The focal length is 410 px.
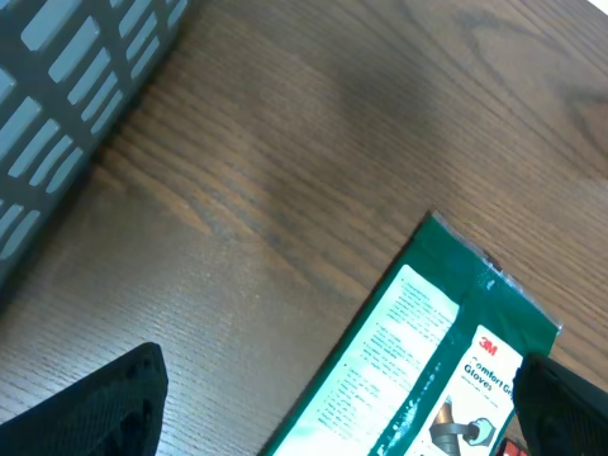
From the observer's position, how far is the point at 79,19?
145 millimetres

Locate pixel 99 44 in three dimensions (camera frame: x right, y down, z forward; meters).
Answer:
(-0.080, -0.072, 0.169)

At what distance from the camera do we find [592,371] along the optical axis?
30.6 cm

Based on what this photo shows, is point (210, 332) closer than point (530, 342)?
Yes

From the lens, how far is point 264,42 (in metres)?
0.296

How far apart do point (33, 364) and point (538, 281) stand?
1.136 ft

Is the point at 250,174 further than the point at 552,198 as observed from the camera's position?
No

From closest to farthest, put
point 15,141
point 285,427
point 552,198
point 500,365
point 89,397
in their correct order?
point 89,397 < point 15,141 < point 285,427 < point 500,365 < point 552,198

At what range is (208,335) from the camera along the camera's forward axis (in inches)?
10.41

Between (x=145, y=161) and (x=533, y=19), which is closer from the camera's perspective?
(x=145, y=161)

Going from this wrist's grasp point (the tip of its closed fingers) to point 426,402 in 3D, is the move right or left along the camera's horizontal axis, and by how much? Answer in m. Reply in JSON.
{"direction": "right", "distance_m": 0.072}

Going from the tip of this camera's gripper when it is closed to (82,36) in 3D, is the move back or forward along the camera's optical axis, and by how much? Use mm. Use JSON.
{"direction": "forward", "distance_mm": 59}

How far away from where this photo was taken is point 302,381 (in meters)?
0.270

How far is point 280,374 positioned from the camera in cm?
26.8

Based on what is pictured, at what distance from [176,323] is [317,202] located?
0.120 m

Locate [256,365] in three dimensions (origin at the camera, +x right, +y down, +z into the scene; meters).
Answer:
(-0.030, 0.088, 0.267)

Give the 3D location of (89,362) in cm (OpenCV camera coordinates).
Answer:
(-12.5, 7.9, 25.2)

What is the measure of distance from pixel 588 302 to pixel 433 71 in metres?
0.226

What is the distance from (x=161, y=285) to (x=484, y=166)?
0.251 metres

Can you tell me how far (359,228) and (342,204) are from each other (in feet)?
0.068

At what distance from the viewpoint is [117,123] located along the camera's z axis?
0.894 ft

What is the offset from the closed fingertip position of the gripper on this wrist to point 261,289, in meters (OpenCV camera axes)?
(-0.036, 0.006, 0.179)

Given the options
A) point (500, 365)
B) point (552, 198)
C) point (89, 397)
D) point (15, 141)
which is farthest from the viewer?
point (552, 198)

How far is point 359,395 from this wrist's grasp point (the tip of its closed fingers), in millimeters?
181

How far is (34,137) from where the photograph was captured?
6.46 inches

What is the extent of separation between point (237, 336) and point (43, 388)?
10.9cm

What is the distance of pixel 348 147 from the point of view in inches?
11.68
